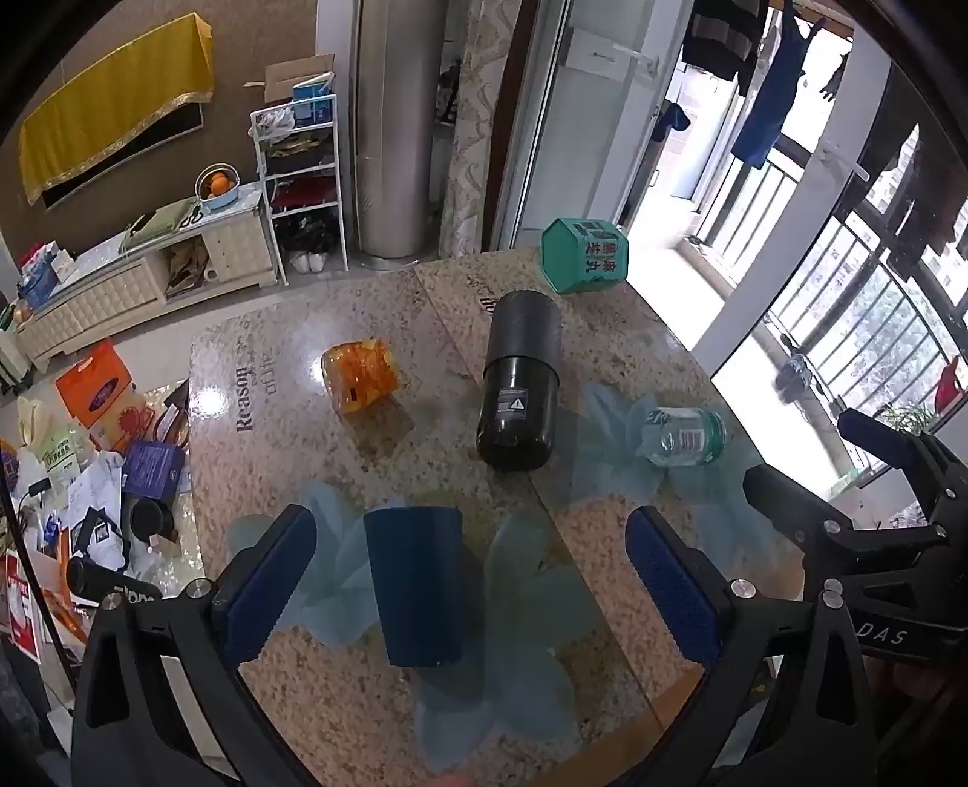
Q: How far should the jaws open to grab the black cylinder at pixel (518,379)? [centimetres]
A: 7.2 cm
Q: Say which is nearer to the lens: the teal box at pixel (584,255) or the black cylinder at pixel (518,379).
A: the black cylinder
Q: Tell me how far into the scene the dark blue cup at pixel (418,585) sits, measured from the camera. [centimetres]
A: 22.7 cm
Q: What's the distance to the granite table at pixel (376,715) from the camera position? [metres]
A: 0.212 m
